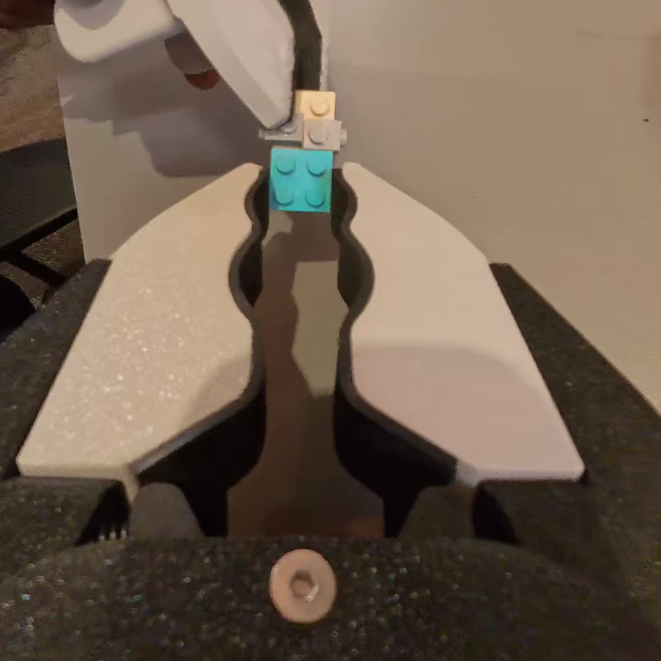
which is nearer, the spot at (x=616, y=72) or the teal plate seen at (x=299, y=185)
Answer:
teal plate seen at (x=299, y=185)
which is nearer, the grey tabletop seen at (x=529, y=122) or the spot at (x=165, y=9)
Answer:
spot at (x=165, y=9)
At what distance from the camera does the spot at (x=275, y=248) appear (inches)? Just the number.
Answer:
7.4
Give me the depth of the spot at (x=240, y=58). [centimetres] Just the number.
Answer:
11.4
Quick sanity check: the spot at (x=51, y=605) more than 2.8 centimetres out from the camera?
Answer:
yep
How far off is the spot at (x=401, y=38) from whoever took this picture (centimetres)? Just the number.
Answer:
19.9
